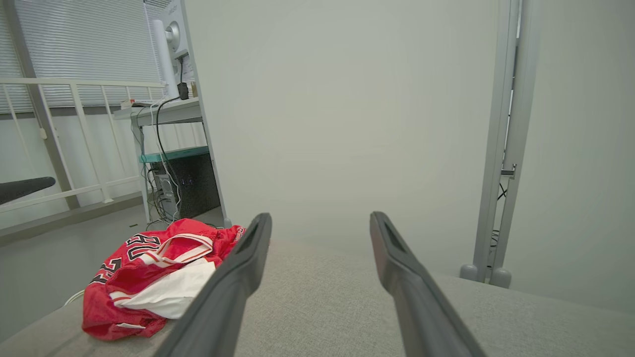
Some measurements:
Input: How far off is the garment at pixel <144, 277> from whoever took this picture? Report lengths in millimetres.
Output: 313 millimetres
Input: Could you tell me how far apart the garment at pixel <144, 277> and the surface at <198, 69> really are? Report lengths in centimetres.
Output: 87.9 centimetres
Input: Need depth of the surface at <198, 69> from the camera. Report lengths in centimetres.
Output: 91.8 centimetres
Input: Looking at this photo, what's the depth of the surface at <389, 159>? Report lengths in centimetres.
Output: 64.2 centimetres
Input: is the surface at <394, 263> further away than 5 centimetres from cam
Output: Yes
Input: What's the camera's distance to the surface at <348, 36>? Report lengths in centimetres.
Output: 60.6 centimetres
